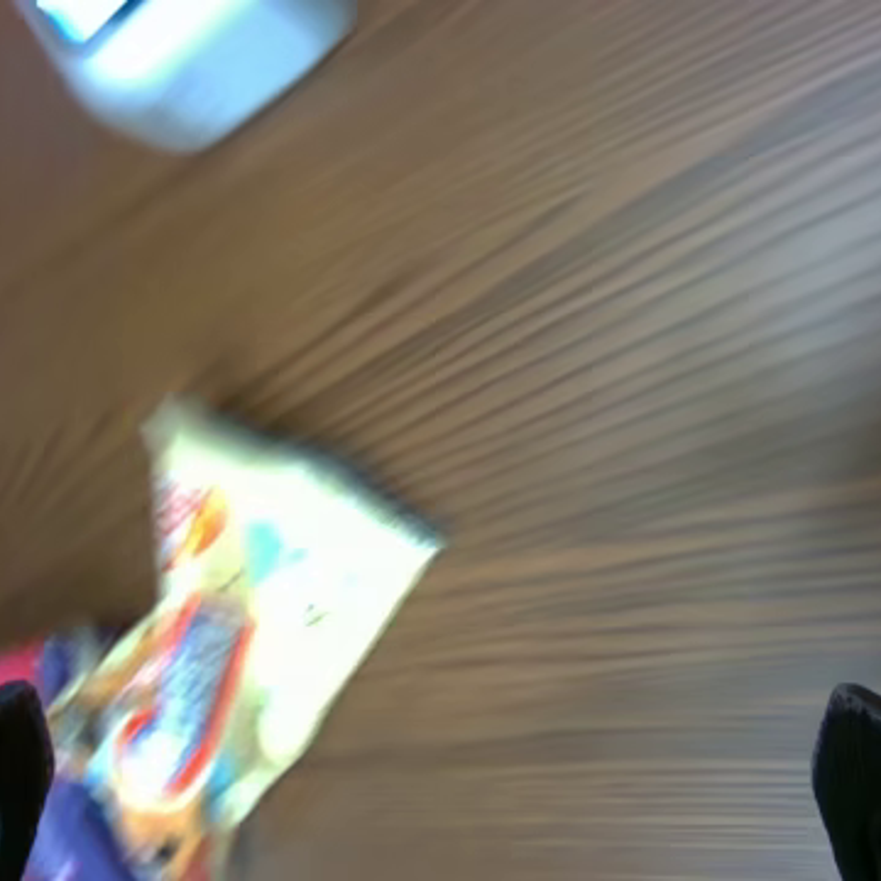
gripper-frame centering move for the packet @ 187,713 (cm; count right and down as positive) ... [-10.2, 17.1]
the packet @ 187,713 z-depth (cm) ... 33.0
